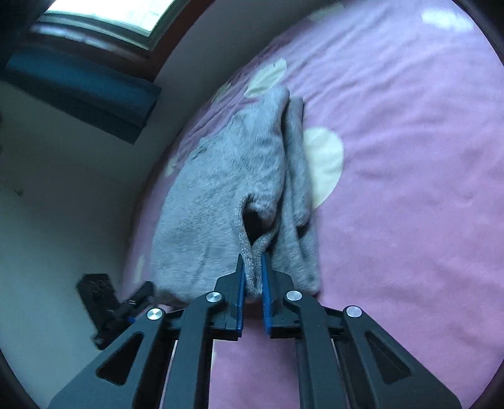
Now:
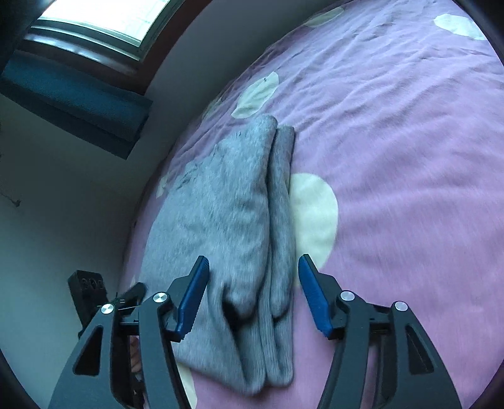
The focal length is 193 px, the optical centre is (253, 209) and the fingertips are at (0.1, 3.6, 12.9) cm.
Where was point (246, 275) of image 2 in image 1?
[266, 190]
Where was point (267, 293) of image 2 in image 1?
[289, 207]
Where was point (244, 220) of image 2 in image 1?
[263, 153]
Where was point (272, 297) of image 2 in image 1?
[294, 211]
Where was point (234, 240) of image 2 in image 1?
[255, 169]
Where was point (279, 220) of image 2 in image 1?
[296, 156]
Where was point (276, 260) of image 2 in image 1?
[296, 183]
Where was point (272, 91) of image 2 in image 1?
[281, 74]
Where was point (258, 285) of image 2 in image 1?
[277, 199]
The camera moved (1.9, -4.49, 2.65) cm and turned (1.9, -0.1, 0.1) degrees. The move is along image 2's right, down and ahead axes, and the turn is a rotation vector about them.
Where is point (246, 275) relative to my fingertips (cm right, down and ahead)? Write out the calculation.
Same point in image 1: (266, 190)
Lens distortion: small
With the camera's turn undone = (266, 190) rotated by (-1.9, 0.1, -0.1) degrees = (266, 196)
Shift in y = 196 − 275 = -79 px
Pixels from centre = 196 − 209 = -13 px
Depth = (focal length × move down − pixels from centre × move ahead) ÷ shift = (193 × (-4.49) − (-13) × 2.65) ÷ (-79) = (-866.57 − (-34.45)) ÷ (-79) = -832.12 ÷ (-79) = 10.5 cm
Right of the camera ≈ -0.4 cm
Down from the camera ≈ 3.8 cm
Offset = (right, down, depth) − fingertips = (-0.4, 3.8, 10.5) − (0.1, 3.6, 12.9) = (-0.5, 0.2, -2.4) cm
Between the fingers? yes
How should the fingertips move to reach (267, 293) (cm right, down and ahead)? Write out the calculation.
Same point in image 1: (289, 207)
Lens distortion: small
With the camera's turn undone = (289, 207) rotated by (-1.9, 0.1, -0.1) degrees = (289, 213)
Shift in y = 213 − 293 = -80 px
Pixels from centre = 213 − 209 = 4 px
Depth = (focal length × move down − pixels from centre × move ahead) ÷ shift = (193 × (-4.49) − 4 × 2.65) ÷ (-80) = (-866.57 − 10.6) ÷ (-80) = -877.17 ÷ (-80) = 11.0 cm
Right of the camera ≈ 0.9 cm
Down from the camera ≈ 5.1 cm
Offset = (right, down, depth) − fingertips = (0.9, 5.1, 11.0) − (0.1, 3.6, 12.9) = (0.8, 1.5, -1.9) cm
Between the fingers? yes
